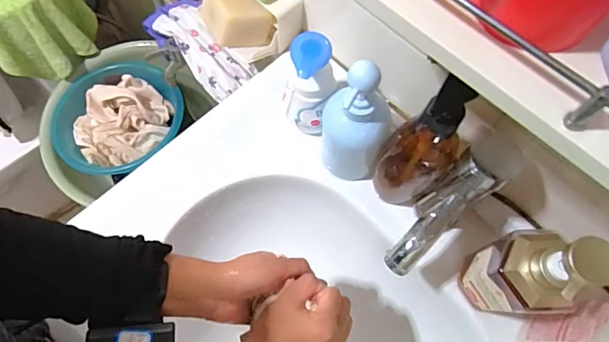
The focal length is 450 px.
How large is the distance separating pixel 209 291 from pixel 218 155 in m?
0.219

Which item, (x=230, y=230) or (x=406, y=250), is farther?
(x=230, y=230)

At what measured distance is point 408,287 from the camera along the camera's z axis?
625 mm

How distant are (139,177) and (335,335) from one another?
30.9 centimetres

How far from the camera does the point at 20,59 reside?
84.4 cm

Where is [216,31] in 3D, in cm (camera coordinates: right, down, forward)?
(-11.4, -18.2, 58.5)

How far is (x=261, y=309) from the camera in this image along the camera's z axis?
17.71 inches

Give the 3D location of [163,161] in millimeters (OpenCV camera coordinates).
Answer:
(-179, -13, 572)

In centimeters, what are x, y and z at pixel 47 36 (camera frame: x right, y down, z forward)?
(-47.3, -24.8, 83.0)

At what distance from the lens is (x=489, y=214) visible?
1.812ft

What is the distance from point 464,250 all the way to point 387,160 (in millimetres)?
160

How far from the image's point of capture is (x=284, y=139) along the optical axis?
0.603 m

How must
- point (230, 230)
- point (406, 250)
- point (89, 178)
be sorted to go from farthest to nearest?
point (89, 178), point (230, 230), point (406, 250)

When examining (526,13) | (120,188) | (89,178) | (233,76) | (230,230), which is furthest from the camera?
(89,178)

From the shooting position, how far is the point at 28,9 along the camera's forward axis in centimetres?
78.1

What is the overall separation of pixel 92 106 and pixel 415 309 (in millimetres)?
691

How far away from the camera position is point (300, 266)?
1.533 feet

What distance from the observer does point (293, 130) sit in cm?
60.6

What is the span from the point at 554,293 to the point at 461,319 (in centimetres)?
20.4

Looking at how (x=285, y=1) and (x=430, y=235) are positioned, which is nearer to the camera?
(x=430, y=235)

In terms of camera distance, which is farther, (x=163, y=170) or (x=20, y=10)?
(x=20, y=10)

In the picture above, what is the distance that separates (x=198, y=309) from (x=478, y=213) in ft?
1.158

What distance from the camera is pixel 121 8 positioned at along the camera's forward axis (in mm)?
1348
